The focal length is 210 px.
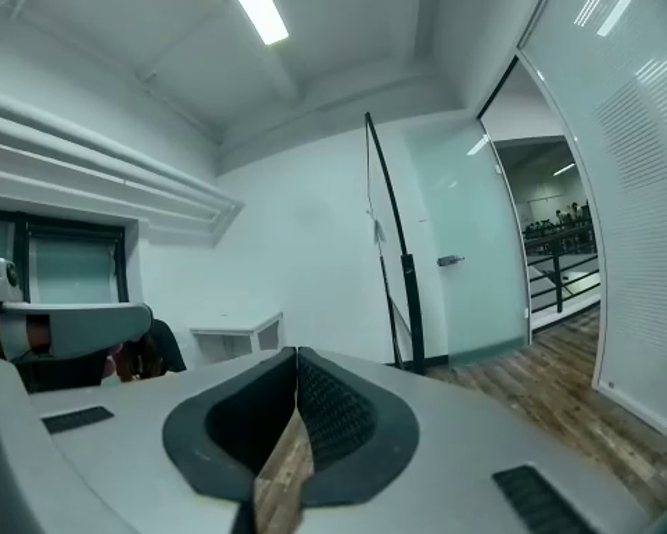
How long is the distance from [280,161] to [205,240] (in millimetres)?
1316

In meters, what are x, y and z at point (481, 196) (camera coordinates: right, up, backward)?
(1.460, 0.639, -1.809)

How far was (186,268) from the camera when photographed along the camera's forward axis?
1.879 meters

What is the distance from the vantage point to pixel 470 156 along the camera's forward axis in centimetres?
180.6

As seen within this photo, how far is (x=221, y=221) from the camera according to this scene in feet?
7.561

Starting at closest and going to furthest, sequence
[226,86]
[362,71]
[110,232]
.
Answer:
[110,232], [226,86], [362,71]

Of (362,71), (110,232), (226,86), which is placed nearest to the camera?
(110,232)

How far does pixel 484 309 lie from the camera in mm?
1861

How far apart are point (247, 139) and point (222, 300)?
2.115 meters

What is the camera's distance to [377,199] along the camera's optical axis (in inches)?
75.35

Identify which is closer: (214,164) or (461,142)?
(461,142)

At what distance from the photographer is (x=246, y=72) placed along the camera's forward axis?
1.603 meters

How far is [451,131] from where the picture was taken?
6.007 feet

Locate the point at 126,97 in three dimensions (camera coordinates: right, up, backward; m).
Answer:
(-1.872, 1.572, -0.982)

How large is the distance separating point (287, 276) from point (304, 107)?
207.0 cm

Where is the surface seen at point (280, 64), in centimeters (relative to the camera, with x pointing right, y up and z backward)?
(-46.5, 212.5, -157.0)

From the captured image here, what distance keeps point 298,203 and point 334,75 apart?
69.99 inches

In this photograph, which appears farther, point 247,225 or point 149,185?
point 247,225

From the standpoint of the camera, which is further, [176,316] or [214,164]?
[214,164]

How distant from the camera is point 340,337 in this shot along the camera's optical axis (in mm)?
2129

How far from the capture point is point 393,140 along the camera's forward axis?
194.5 cm

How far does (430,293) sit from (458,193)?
3.217 feet

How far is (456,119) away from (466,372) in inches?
97.63
